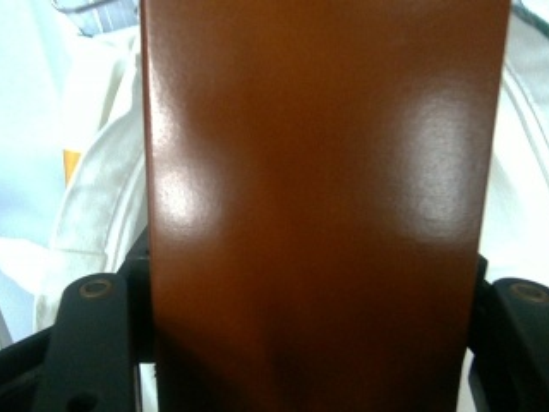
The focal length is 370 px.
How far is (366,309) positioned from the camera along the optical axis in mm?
72

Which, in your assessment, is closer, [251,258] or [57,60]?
[251,258]

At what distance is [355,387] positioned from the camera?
75 millimetres

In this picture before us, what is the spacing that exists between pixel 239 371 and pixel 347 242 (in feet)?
0.110

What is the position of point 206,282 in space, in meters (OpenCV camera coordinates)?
(-0.013, 0.015, 0.071)

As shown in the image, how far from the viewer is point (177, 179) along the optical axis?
0.219 ft

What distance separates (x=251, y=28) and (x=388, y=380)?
71 millimetres

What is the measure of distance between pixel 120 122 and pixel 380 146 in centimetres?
13.5

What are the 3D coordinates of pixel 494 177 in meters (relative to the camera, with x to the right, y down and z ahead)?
(0.113, -0.015, 0.199)

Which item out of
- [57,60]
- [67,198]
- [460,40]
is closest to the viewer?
[460,40]

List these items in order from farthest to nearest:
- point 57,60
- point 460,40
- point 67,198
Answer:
point 57,60 → point 67,198 → point 460,40

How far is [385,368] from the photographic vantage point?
7.5cm

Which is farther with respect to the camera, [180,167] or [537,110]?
[537,110]

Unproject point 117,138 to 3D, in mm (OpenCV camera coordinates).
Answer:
(-73, -32, 169)

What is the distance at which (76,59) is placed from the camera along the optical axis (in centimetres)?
19.4

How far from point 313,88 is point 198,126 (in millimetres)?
21

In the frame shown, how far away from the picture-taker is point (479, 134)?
0.219 ft

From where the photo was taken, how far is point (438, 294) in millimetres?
72

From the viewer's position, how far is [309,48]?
6.3 cm

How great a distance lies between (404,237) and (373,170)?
0.045ft

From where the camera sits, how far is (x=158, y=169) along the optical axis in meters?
0.066

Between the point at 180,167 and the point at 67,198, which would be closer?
the point at 180,167

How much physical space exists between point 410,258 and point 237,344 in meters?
0.037
